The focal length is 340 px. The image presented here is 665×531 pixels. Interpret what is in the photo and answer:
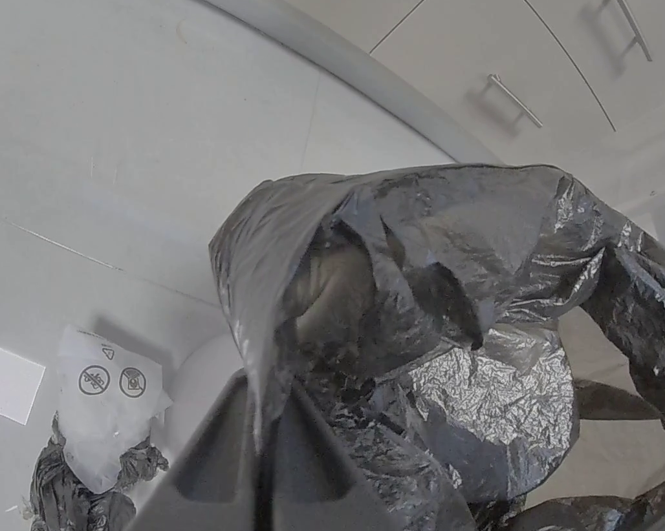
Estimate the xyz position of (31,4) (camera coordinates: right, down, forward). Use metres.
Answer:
(-0.387, -0.336, 0.235)

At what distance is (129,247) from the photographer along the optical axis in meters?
0.302

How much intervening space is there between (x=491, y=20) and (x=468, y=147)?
30.6 centimetres

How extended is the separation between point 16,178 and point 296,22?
0.449m

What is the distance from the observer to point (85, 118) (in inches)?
11.12

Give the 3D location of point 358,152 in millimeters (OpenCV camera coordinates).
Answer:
(47, -188, 545)

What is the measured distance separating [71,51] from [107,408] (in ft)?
1.345

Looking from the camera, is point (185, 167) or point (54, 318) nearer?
point (54, 318)

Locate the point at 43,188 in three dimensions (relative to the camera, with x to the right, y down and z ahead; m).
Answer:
(-0.288, -0.068, 0.249)

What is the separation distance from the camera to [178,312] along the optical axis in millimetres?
325

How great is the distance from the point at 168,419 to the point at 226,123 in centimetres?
36.0

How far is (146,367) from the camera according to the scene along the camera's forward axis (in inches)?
9.61

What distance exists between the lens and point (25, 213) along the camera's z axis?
0.778ft

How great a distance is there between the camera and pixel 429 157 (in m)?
0.687

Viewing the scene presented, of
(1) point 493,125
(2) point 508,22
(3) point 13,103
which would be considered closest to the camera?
(3) point 13,103

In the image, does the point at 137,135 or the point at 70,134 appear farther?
the point at 137,135

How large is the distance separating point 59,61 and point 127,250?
260 millimetres

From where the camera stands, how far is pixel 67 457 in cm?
19.5

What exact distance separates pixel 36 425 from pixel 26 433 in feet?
0.043

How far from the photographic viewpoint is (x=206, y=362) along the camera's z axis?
318 mm

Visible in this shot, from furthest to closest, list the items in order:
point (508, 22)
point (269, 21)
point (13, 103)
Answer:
point (269, 21) → point (508, 22) → point (13, 103)

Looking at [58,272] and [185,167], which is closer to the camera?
[58,272]

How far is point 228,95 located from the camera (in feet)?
1.334
